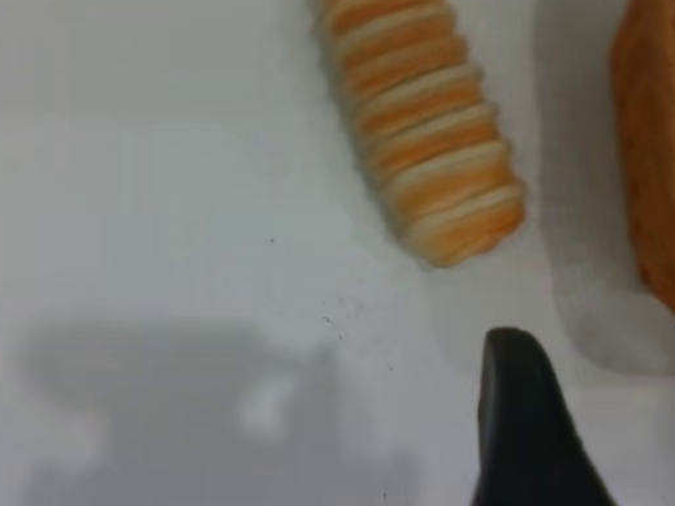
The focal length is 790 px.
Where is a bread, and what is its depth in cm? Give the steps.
Position in the image: (437, 155)
Endpoints: (353, 126), (481, 79)
Size in the image = √((481 - 353)² + (126 - 79)²) = 136 px
Real size ≈ 5.3 cm
Distance from the camera = focal length · real size / size in the image = 790 · 5.3 / 136 = 30.8 cm
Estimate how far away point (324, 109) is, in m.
0.332
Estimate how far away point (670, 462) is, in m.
0.323
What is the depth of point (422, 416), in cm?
30.5
